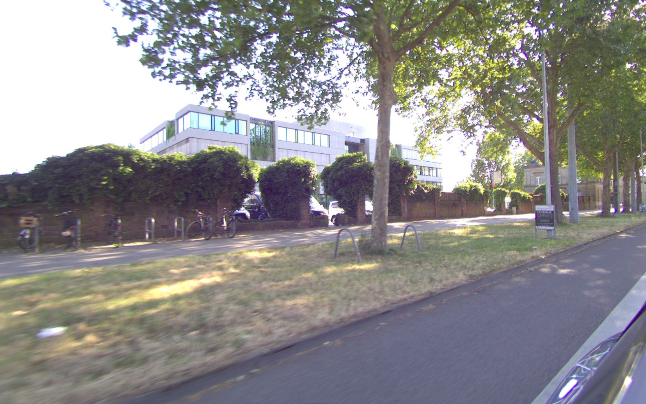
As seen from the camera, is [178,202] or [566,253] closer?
[566,253]

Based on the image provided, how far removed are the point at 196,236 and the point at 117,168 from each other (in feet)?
12.3

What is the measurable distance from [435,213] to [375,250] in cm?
2055

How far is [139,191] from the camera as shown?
516 inches

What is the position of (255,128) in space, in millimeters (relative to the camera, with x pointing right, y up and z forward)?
(-10658, 11222, 56295)

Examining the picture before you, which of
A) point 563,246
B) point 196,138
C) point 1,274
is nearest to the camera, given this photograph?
point 1,274

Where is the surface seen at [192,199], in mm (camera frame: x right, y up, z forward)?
(-5373, -48, 14257)

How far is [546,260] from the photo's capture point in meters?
8.13

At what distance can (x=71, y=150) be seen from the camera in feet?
39.0

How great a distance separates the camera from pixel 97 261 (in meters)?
8.08

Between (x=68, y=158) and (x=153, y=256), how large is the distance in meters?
6.06

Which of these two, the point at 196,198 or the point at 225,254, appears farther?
the point at 196,198

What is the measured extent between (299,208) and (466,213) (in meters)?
19.2

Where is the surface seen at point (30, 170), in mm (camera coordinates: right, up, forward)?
(-9812, 888, 11358)

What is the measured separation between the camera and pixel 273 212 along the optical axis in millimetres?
18250

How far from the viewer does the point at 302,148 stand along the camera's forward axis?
62.0 metres

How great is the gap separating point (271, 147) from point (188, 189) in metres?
45.0

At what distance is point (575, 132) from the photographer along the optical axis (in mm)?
26937

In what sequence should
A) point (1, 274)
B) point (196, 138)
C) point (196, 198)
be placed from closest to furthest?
point (1, 274) < point (196, 198) < point (196, 138)

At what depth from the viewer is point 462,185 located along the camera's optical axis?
30731 millimetres

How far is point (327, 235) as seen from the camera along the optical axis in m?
13.7

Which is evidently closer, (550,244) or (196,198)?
(550,244)

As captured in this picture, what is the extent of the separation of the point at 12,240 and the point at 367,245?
1141cm
